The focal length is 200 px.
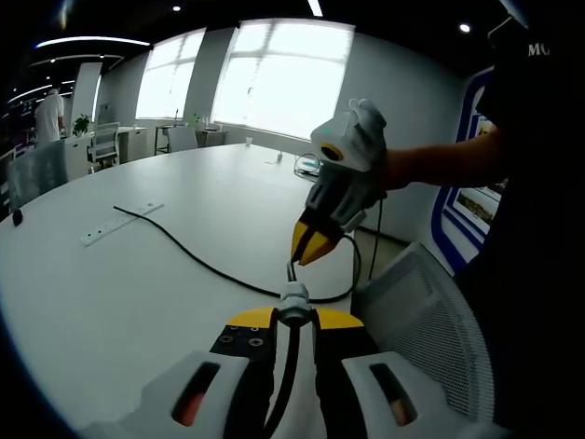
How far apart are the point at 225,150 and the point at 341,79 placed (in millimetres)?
1614

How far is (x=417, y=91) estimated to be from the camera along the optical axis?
1565 millimetres

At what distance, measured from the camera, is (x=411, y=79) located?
1.53 metres

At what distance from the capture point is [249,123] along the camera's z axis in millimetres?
2402

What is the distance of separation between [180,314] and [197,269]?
111 mm

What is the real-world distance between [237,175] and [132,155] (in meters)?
3.13

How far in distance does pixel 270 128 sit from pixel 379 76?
1525 millimetres

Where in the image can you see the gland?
(292, 297)

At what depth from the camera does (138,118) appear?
2832mm

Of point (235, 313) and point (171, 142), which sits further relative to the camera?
point (171, 142)

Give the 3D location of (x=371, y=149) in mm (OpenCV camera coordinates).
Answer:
(82, -73, 185)

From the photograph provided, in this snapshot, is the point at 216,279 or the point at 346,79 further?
the point at 346,79

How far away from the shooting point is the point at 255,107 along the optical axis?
2290mm

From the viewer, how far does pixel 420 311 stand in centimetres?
24.3

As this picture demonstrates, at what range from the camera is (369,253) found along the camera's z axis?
2038 millimetres

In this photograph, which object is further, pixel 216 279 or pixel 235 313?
pixel 216 279

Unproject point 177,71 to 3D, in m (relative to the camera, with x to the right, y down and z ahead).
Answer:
(-2.057, -2.644, 2.305)

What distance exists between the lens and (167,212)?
48.7cm
